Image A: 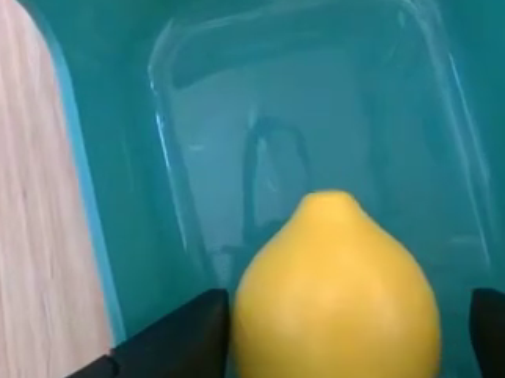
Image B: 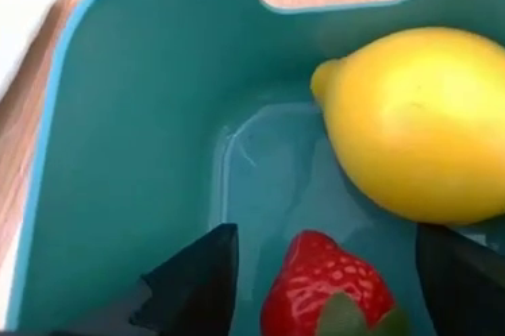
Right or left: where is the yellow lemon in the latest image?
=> right
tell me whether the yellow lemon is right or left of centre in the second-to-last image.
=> right
